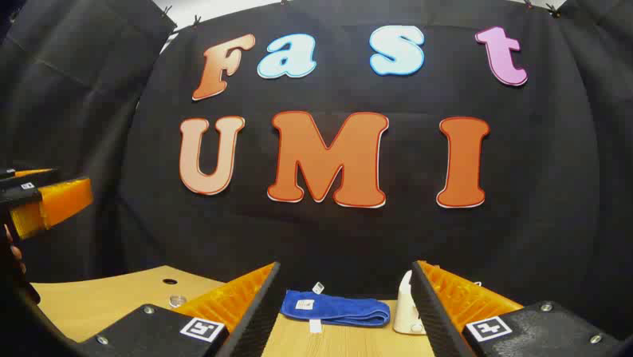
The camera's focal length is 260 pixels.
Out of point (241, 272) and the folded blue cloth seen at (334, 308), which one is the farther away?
Point (241, 272).
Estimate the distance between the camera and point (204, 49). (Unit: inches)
Approx. 38.0 inches.
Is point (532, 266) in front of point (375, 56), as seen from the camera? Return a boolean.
True
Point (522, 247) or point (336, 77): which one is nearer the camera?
Point (522, 247).
